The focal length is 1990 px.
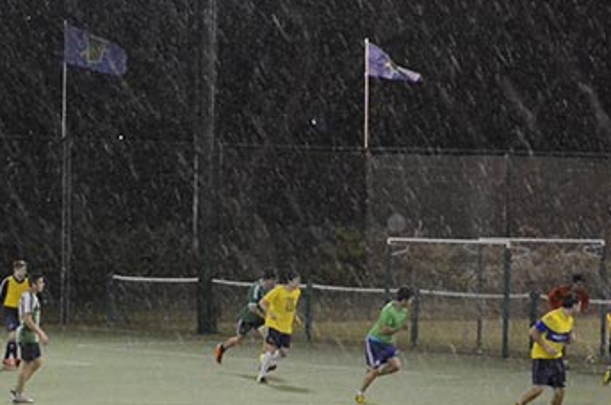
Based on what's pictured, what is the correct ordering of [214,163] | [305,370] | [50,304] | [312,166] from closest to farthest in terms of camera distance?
[305,370]
[214,163]
[50,304]
[312,166]

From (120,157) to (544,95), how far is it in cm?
1396

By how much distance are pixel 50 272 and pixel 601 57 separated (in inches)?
766

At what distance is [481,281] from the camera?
3975 cm

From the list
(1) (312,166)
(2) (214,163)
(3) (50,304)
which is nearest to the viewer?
(2) (214,163)

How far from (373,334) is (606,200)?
78.9ft

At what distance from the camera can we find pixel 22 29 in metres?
56.8

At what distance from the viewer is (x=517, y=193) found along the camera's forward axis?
154 ft

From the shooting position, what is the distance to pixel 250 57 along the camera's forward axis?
197 feet

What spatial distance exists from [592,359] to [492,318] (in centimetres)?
1086

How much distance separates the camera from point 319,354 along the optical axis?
111 feet

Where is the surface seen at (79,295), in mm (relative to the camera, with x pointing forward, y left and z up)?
(52022, 5881, -2415)

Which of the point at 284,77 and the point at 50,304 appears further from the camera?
the point at 284,77

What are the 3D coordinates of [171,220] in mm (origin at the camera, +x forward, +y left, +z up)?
(56375, 3768, -506)

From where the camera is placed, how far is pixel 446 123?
203 feet

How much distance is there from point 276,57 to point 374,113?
3808mm

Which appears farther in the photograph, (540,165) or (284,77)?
(284,77)

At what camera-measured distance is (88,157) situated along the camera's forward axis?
56.4 meters

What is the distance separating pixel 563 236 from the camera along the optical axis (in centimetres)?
4714

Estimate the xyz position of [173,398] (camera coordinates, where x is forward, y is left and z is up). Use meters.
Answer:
(25.35, 1.68, -2.50)

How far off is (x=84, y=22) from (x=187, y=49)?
3.24 m

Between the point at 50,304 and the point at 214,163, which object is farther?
the point at 50,304

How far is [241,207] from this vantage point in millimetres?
54117
